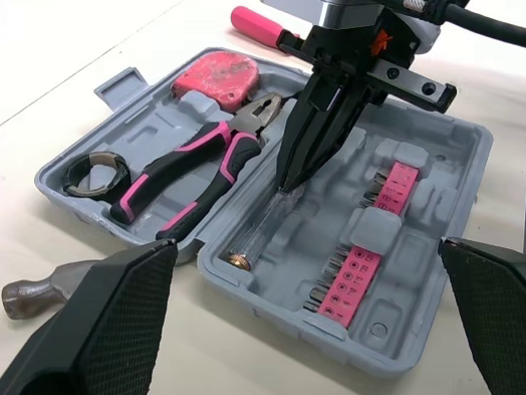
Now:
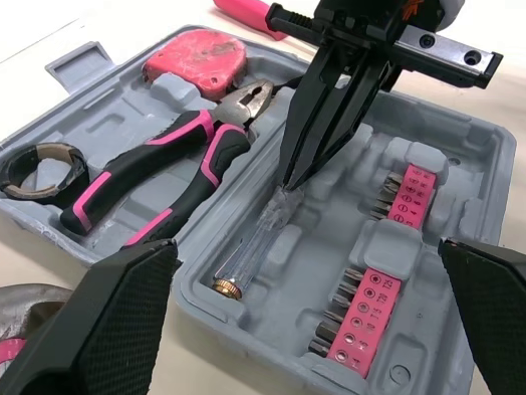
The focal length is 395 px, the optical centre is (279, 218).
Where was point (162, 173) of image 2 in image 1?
[188, 174]
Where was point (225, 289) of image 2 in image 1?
[237, 262]
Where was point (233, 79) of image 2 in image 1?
[247, 94]
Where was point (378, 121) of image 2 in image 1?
[374, 124]
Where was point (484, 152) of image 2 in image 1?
[466, 148]
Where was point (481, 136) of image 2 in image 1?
[463, 134]
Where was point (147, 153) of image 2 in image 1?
[176, 158]
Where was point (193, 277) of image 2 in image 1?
[213, 254]
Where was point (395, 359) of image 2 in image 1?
[375, 318]
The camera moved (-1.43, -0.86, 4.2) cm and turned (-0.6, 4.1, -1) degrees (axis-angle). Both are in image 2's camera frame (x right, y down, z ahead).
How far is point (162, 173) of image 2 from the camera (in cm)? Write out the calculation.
Same point in image 1: (188, 174)
Lens distortion: small
Without the rotation = (188, 174) rotated by (0.6, -4.1, 1) degrees = (158, 167)
Parallax in y = 167 - 173 = -6 px, too small to triangulate
Depth ≈ 21.2 cm
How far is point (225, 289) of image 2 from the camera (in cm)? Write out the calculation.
Same point in image 1: (237, 262)
Lens distortion: small
Without the rotation = (237, 262) rotated by (0.6, -4.1, 1) degrees = (207, 257)
Parallax in y = 257 - 289 = -32 px
Pixels from centre = 257 - 218 = 39 px
Depth = (focal length · move down - pixels from centre · move ahead) / parallax = (395 · (-0.86) - 39 · 4.2) / (-32) = (-339.7 - 163.8) / (-32) = -503.5 / (-32) = 15.7 cm
